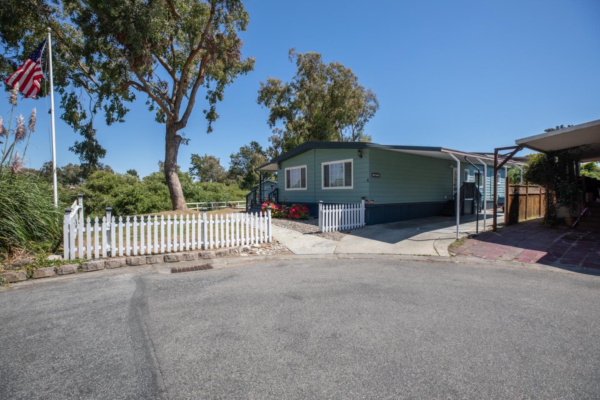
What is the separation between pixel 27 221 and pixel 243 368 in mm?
6136

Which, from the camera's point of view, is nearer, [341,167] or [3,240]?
[3,240]

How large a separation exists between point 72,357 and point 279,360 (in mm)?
1948

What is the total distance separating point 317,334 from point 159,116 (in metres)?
19.0

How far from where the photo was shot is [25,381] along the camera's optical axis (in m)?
2.37

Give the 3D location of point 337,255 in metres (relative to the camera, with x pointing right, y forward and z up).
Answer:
(0.93, 7.20, -1.39)

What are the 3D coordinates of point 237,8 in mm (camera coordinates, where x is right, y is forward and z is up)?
(-3132, 14422, 9532)

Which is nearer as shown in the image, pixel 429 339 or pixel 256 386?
pixel 256 386

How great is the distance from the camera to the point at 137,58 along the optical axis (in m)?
13.0

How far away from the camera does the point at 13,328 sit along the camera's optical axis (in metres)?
3.31

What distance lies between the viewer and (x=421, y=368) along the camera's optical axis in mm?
2488

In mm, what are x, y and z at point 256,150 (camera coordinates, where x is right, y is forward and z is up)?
(-8402, 55719, 9568)

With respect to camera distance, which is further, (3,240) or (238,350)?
(3,240)

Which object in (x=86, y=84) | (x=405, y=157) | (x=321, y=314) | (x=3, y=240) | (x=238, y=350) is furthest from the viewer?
(x=86, y=84)

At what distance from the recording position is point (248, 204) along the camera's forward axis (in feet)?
67.2

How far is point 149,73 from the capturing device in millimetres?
15555

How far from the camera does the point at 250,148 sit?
58812 millimetres

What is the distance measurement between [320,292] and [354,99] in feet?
83.9

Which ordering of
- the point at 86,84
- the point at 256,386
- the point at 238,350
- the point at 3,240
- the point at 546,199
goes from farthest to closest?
the point at 86,84, the point at 546,199, the point at 3,240, the point at 238,350, the point at 256,386

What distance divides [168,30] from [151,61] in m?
1.84

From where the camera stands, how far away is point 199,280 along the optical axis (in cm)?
515

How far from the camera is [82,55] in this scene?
1419 cm

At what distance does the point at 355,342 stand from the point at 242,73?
17484 mm
